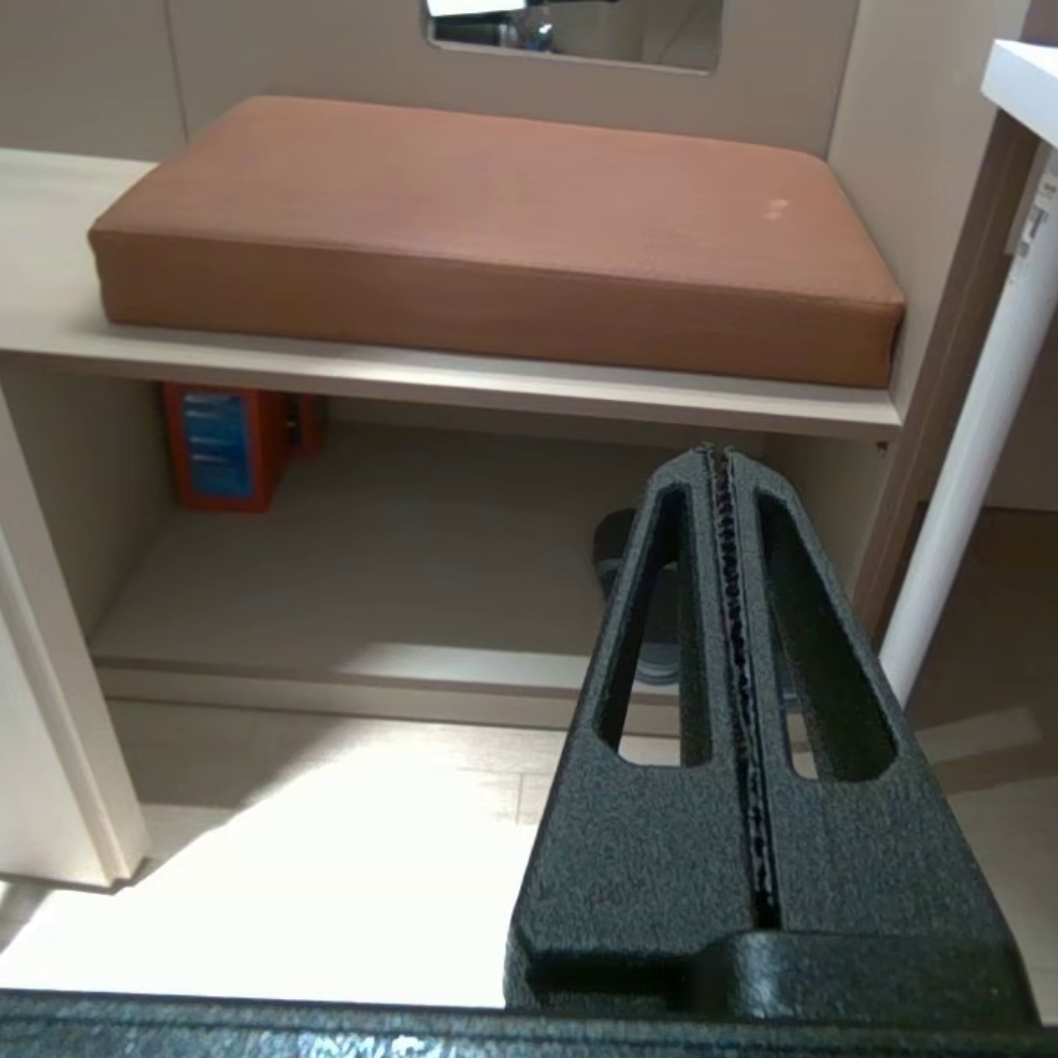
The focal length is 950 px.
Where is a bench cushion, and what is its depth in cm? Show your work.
Location: (501, 234)
Opposite edges: (116, 202), (888, 270)
Apparent size = sqrt((888 - 116)^2 + (270 - 202)^2) = 775 px
Physical size: about 66.1 cm
Depth = focal length * physical size / apparent size = 950 * 66.1 / 775 = 81.0 cm
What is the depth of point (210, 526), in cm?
115.7
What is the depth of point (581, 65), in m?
1.094
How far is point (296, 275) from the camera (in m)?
0.768
